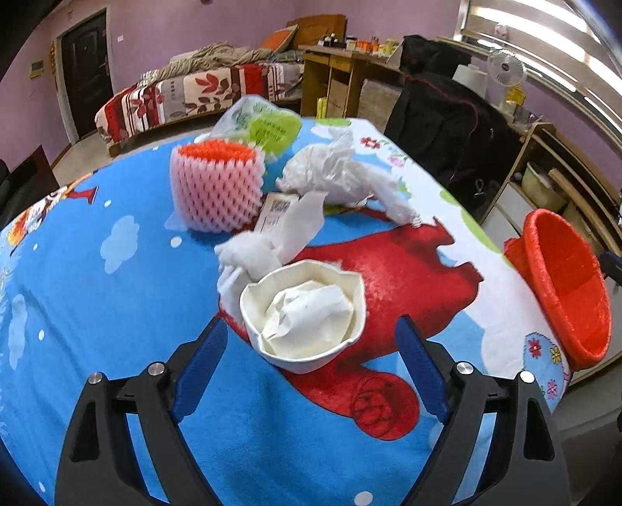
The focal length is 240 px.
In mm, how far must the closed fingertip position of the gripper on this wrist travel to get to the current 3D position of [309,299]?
12

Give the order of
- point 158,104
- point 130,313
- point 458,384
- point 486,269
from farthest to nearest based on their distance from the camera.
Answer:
point 158,104 → point 486,269 → point 130,313 → point 458,384

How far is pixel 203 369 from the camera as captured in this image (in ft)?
0.268

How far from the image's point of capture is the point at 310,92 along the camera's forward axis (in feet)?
5.704

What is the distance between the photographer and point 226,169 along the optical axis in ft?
0.543

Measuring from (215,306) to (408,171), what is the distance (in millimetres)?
303

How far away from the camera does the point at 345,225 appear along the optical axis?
229 millimetres

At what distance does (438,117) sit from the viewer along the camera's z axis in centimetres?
63.2

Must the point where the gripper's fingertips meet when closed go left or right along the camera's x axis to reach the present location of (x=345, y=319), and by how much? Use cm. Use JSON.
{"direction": "right", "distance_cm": 2.0}

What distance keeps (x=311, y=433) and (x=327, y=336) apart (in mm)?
65

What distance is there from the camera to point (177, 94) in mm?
1379

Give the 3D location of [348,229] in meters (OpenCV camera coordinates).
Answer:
(0.034, -0.027, 0.226)

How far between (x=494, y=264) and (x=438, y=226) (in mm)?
84

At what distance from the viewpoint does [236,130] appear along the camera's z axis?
19.9 centimetres

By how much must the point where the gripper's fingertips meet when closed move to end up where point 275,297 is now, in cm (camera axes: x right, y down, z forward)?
(-2.3, -0.9, 1.7)

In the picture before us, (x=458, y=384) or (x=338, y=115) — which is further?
(x=338, y=115)

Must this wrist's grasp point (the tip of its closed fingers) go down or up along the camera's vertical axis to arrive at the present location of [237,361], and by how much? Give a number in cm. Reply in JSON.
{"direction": "down", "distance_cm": 3.5}

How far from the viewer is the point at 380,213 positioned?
0.246 meters

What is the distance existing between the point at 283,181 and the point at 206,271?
110 millimetres

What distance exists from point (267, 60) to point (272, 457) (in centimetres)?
271.8

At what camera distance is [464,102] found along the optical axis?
51.6 centimetres

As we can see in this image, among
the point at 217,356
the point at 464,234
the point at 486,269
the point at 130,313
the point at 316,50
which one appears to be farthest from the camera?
the point at 316,50

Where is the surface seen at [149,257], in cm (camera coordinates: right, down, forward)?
(-15.3, 0.1, 18.7)

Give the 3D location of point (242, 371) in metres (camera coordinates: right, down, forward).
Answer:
(-0.046, 0.075, 0.139)

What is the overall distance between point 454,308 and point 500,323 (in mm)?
60

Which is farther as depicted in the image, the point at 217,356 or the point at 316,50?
the point at 316,50
